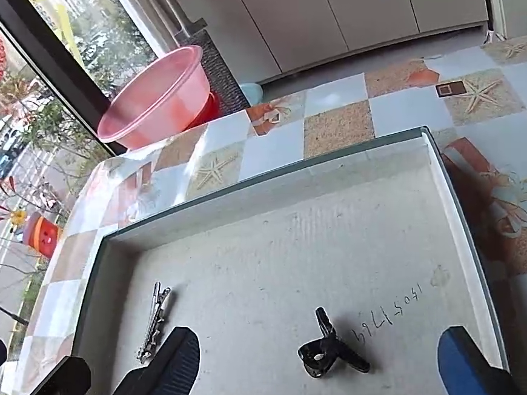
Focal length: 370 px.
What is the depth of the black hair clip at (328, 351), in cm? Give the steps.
Actual size ≈ 2.4 cm
Edge pixels: (306, 370), (342, 340)
Apparent size = √((342 − 306)² + (370 − 340)²) = 47 px
Distance = focal length × actual size / apparent size = 370 × 2.4 / 47 = 18.9 cm
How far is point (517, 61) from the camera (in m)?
0.281
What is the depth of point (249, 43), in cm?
131.0
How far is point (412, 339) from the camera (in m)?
0.189
